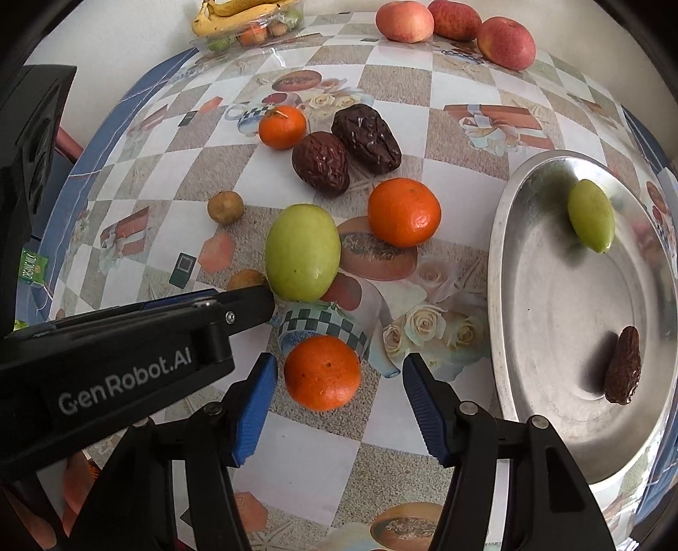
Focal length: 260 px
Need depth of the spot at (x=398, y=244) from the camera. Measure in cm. 13.0
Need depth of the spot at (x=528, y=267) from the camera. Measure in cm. 13.1
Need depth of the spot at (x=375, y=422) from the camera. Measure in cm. 12.7
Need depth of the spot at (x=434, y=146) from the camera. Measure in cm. 16.0
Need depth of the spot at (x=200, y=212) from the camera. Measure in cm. 17.8
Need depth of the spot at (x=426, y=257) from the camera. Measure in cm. 14.4
